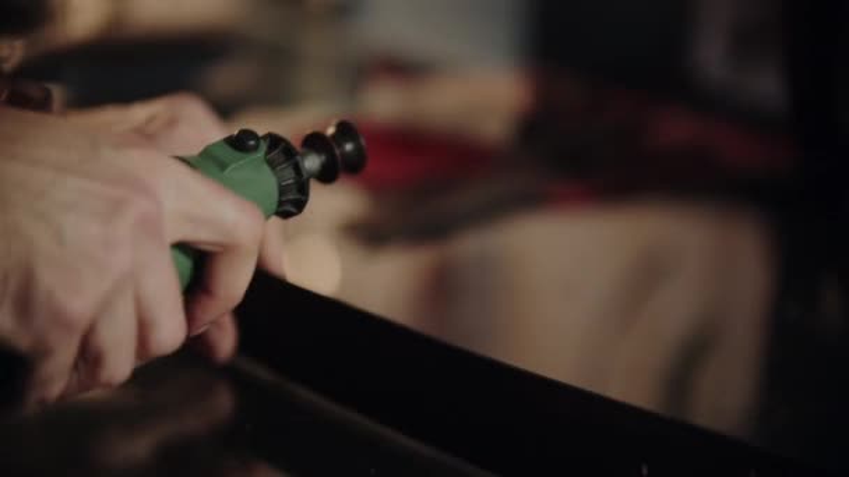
In terms of distance from the camera, does the surface at <127, 251> exceed the surface at <228, 394>? Write 1 for yes and 0 for no. Answer: 0
Between the surface at <63, 253> and the green power tool at pixel <274, 173>, which is further from where the shot was taken? Reply in plain English. Answer: Ranking the green power tool at pixel <274, 173> and the surface at <63, 253> by depth, the farther comes out as the green power tool at pixel <274, 173>.
please estimate depth for the surface at <358, 325>
Reply in plain English. Answer: The distance between the lens and the surface at <358, 325> is 65.9 cm.
I'd like to know the distance between the surface at <228, 394> and the green power tool at pixel <274, 173>. Reply in plain English. Answer: The straight-line distance between the surface at <228, 394> and the green power tool at pixel <274, 173> is 16.2 cm.
